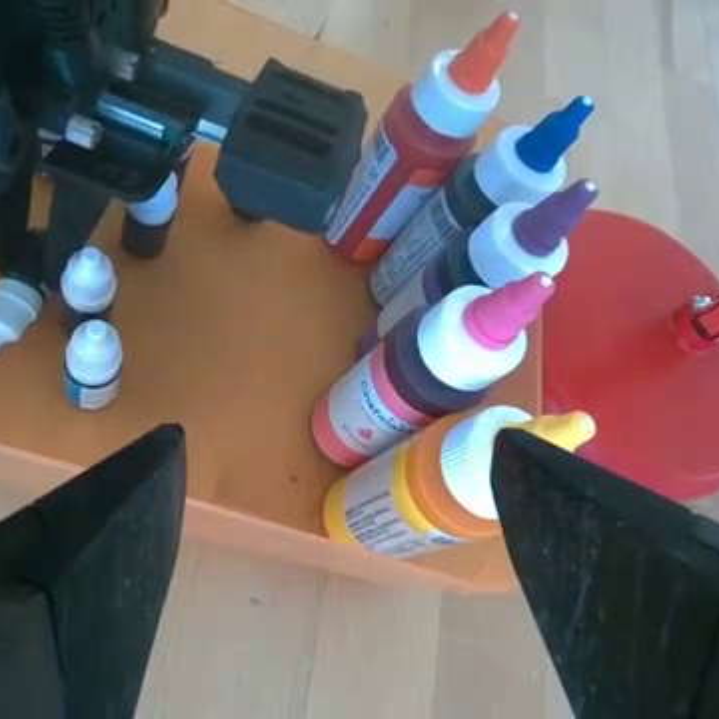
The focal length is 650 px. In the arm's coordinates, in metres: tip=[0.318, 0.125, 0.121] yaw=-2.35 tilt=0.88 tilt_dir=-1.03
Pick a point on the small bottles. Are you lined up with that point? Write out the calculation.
Small bottles: at (92, 360)
Spot straight below the gripper: (202, 582)
Offset right in the picture ≈ -0.045 m
Offset up in the picture ≈ 0.057 m
Picture right, in the arm's axes = (cos(yaw), sin(yaw)) = (cos(-2.35), sin(-2.35)) = (-0.703, -0.711)
Picture up, in the arm's axes = (-sin(yaw), cos(yaw)) = (0.711, -0.703)
Move = offset right × picture right + offset up × picture up = -0.045 × (-0.703, -0.711) + 0.057 × (0.711, -0.703) = (0.072, -0.008) m
New position = tip + move = (0.318, 0.125) + (0.072, -0.008) = (0.390, 0.117) m
Distance to move = √(0.072² + (-0.008)²) = 0.072 m
Lined up (within 0.02 m)? 0.072 ≥ 0.02, so no
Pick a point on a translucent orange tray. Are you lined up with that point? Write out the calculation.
Translucent orange tray: at (240, 380)
Spot straight below the gripper: (202, 582)
Offset right in the picture ≈ 0.011 m
Offset up in the picture ≈ 0.076 m
Picture right, in the arm's axes = (cos(yaw), sin(yaw)) = (cos(-2.35), sin(-2.35)) = (-0.703, -0.711)
Picture up, in the arm's axes = (-sin(yaw), cos(yaw)) = (0.711, -0.703)
Move = offset right × picture right + offset up × picture up = 0.011 × (-0.703, -0.711) + 0.076 × (0.711, -0.703) = (0.046, -0.061) m
New position = tip + move = (0.318, 0.125) + (0.046, -0.061) = (0.364, 0.064) m
Distance to move = √(0.046² + (-0.061)²) = 0.076 m
Lined up (within 0.02 m)? 0.076 ≥ 0.02, so no
